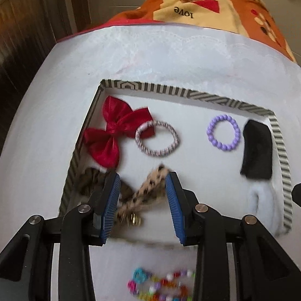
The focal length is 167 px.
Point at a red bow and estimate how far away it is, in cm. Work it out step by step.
Pixel: (114, 131)
Edges: (92, 157), (130, 107)
Apparent size = sqrt((130 - 92)^2 + (157 - 107)^2) = 63 px
Physical size: about 9.3 cm
Distance = focal length * physical size / apparent size = 167 * 9.3 / 63 = 24.7 cm
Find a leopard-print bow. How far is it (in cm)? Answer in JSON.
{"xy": [149, 191], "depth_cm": 18.5}
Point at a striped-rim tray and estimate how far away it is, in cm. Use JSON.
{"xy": [171, 90], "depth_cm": 26.5}
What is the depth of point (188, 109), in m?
0.28
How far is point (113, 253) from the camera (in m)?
0.17
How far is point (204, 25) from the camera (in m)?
0.33
